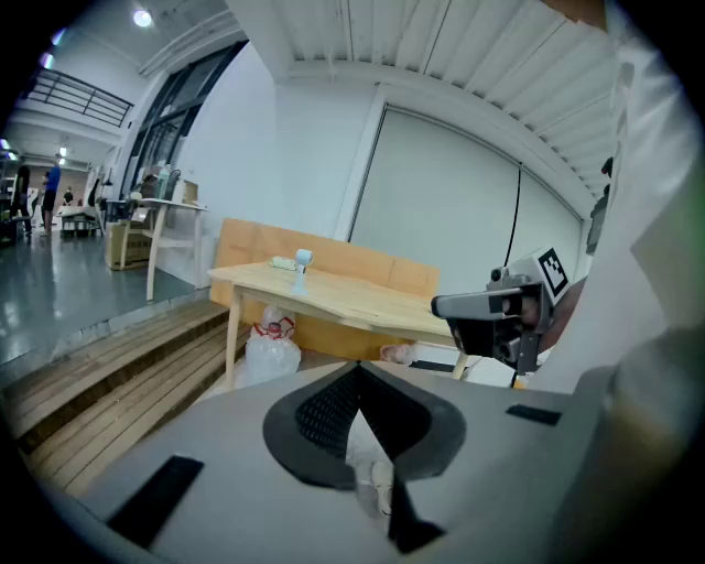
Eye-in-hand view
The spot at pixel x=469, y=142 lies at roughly 1.31 m from the camera.
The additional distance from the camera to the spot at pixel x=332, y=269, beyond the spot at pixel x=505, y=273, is 1.15 m.
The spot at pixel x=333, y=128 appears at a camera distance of 1.21 m.
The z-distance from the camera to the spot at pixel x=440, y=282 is 1.51 m.
